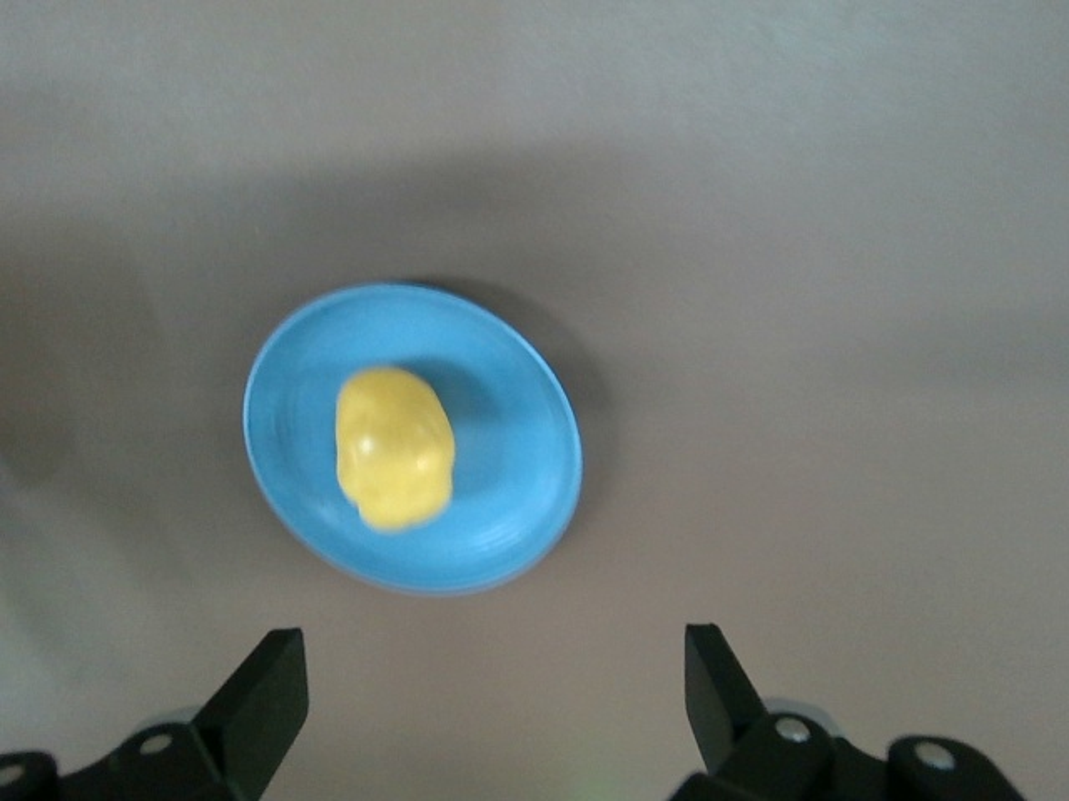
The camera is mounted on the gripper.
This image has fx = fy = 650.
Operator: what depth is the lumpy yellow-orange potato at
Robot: 13.6 inches.
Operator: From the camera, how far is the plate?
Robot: 15.5 inches.
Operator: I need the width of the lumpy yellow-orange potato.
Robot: 2.5 inches.
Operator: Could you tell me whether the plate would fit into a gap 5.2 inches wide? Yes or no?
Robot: No.
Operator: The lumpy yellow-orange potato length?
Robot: 3.7 inches.
